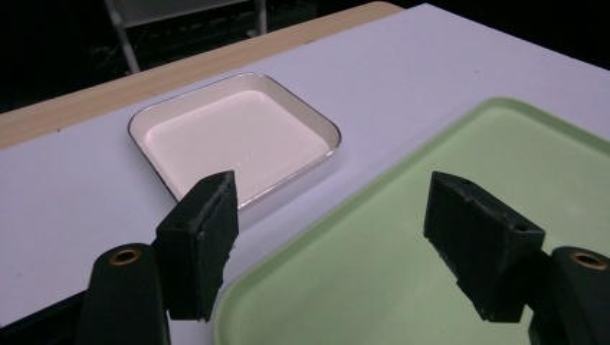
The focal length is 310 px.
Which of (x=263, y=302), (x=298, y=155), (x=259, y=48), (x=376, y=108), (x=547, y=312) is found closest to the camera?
(x=547, y=312)

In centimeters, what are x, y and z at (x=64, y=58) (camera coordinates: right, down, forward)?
(-98.1, -46.6, 125.9)

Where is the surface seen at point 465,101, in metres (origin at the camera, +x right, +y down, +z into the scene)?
(0.186, -0.083, 0.361)

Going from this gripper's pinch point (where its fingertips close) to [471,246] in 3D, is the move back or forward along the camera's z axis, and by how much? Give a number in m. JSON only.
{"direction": "back", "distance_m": 0.034}

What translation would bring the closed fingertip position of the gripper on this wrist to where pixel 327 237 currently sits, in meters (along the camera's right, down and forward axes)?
(0.006, 0.040, 0.113)

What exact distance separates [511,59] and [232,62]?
391mm

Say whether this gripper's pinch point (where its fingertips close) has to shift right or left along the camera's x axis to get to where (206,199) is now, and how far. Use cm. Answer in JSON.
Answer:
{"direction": "left", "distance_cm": 3.5}

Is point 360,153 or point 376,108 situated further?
point 376,108

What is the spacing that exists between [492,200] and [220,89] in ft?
1.003

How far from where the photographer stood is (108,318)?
50 mm

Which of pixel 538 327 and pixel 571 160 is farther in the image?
pixel 571 160

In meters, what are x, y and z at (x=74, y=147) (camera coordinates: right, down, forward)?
(-0.212, -0.023, 0.284)

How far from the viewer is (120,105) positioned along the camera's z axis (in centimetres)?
35.5

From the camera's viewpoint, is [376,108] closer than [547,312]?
No

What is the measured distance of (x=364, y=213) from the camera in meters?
0.242

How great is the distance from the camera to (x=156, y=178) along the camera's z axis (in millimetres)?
264

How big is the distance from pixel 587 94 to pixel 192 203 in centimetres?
49.5

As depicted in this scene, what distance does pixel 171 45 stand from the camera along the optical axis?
1.605m

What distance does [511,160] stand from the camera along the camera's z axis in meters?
0.291

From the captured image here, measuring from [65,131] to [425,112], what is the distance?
1.200 ft

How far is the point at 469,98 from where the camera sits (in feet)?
1.201

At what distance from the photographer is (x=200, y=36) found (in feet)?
5.496

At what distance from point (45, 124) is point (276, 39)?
0.320 metres

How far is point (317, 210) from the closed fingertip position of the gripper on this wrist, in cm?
13.7

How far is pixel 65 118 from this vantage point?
0.336 m

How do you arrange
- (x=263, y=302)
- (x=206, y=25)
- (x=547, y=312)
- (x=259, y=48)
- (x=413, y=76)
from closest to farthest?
(x=547, y=312) < (x=263, y=302) < (x=413, y=76) < (x=259, y=48) < (x=206, y=25)

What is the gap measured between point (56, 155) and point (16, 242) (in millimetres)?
87
